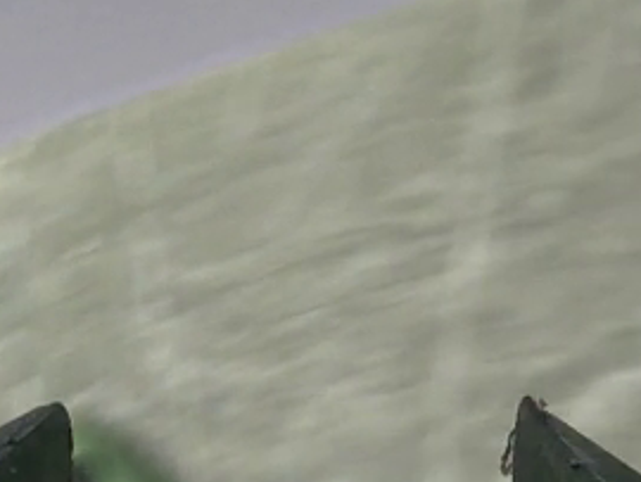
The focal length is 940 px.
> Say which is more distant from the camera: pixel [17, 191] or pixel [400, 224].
Pixel [17, 191].
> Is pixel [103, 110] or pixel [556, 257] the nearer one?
Pixel [556, 257].
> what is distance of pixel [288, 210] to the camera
19.6 inches.
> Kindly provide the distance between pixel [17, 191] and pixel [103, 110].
3.0 inches.
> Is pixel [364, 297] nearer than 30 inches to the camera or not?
Yes.
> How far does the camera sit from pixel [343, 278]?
18.5 inches.
